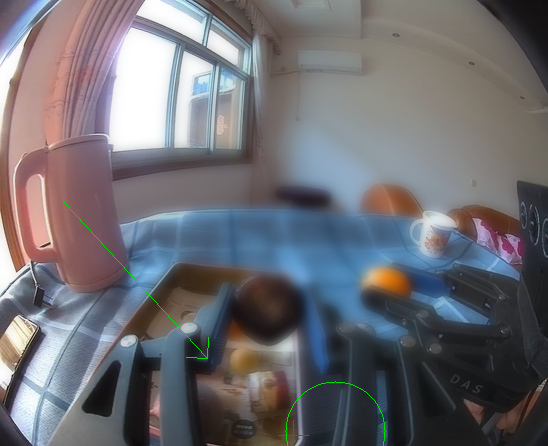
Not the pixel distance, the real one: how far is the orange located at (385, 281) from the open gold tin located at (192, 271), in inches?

8.6

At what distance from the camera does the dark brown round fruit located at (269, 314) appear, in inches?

3.9

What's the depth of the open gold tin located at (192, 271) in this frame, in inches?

9.9

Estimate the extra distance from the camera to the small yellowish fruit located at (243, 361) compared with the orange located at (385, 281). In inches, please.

1.0

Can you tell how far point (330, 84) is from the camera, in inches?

77.6

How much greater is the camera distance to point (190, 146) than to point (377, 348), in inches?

56.8

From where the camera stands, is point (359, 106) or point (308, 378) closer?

point (308, 378)

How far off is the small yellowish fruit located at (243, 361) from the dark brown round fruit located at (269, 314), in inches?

3.4

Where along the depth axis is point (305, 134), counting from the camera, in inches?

90.9

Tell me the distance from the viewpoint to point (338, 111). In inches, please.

81.5

